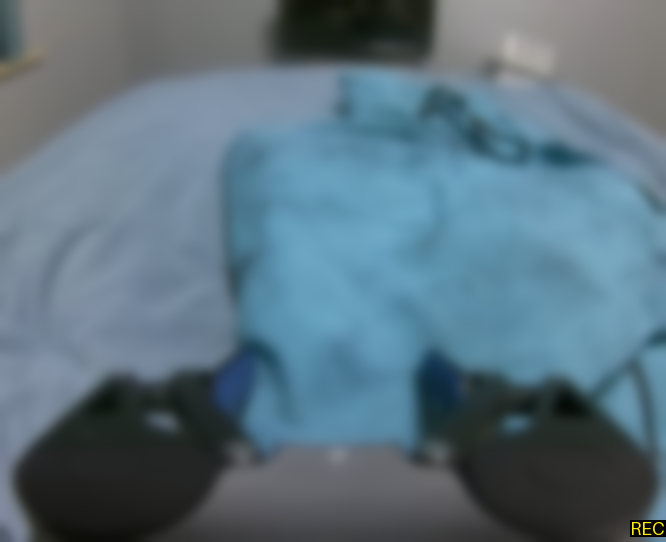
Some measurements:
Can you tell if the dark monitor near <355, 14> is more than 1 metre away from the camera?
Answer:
yes
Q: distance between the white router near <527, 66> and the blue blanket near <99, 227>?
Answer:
roughly 2.10 metres
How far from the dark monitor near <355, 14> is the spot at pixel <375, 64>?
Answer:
Around 0.31 metres, point to point.
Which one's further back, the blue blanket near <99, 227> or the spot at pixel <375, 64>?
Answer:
The more distant is the spot at pixel <375, 64>.
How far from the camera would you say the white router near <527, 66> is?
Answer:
About 1.39 metres.
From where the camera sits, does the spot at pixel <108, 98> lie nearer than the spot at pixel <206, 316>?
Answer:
no
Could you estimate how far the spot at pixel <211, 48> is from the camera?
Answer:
It's roughly 1.68 metres from the lens.
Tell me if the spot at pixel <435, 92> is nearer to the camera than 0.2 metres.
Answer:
no
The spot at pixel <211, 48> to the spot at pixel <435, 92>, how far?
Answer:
About 1.95 metres.
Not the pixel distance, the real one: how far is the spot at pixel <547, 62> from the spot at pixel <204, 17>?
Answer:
Looks like 2.13 metres.
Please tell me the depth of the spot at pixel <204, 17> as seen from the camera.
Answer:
Somewhere near 1.53 metres.
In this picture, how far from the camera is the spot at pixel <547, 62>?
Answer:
Around 1.34 metres.
